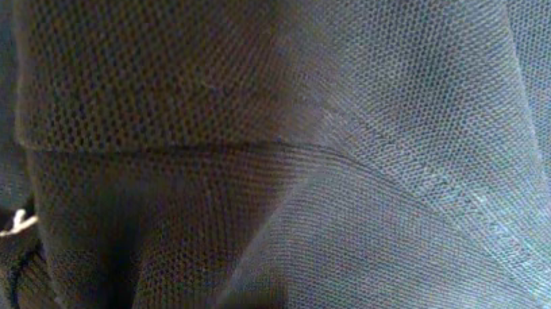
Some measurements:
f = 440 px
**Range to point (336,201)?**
92 millimetres.

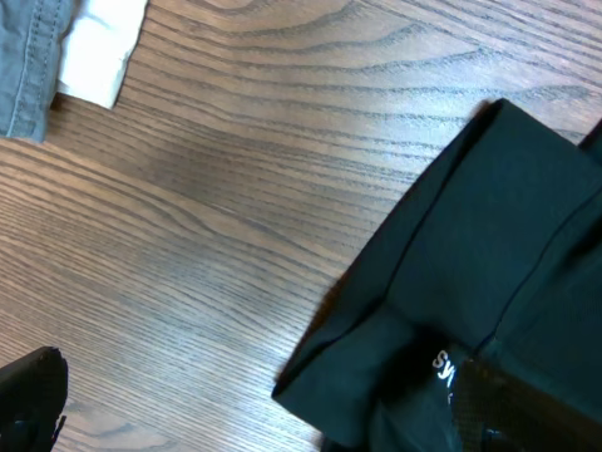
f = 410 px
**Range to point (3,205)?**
227 millimetres.

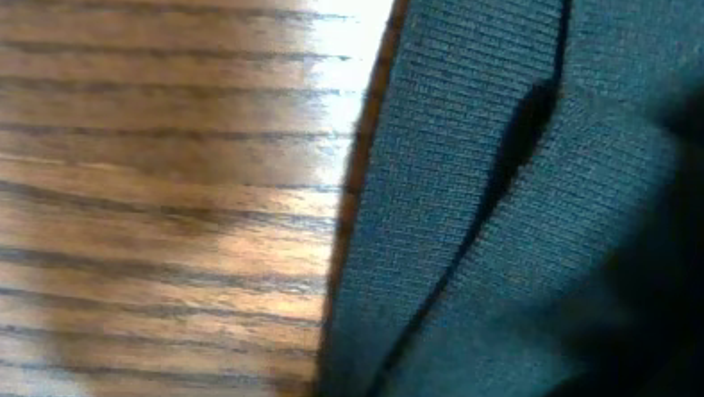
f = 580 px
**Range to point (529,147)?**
80 millimetres.

